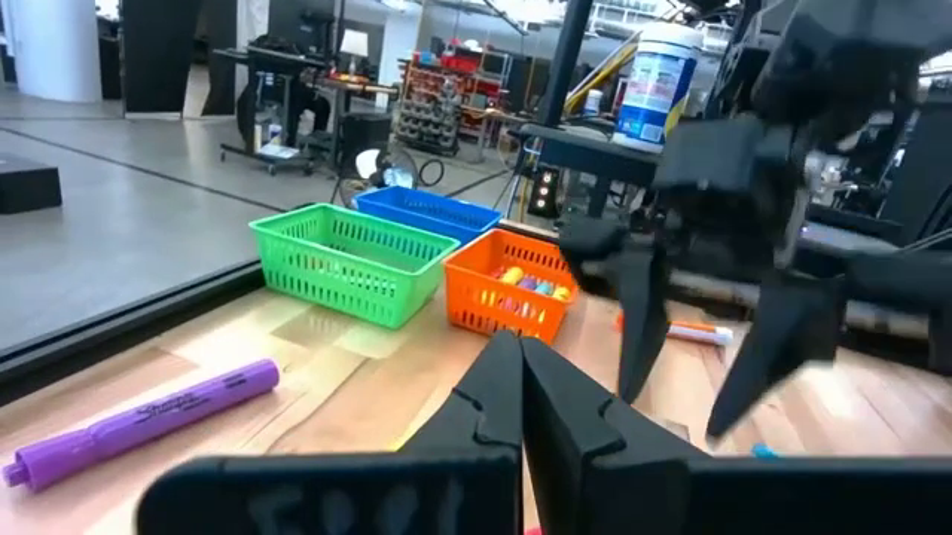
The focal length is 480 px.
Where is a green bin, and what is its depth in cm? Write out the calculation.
Location: (351, 260)
Edges: (256, 237), (436, 287)
Size in pixels = sqrt((436 - 256)^2 + (287 - 237)^2) = 187 px
Real size ≈ 15.2 cm
Depth = focal length * real size / size in pixels = 480 * 15.2 / 187 = 39.0 cm
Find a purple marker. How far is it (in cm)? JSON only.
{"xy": [51, 459], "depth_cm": 20.3}
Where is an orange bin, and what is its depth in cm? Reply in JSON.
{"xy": [491, 305], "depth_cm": 39.3}
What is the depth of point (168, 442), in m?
0.241
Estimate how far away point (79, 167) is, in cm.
313.3
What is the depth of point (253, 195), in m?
3.306
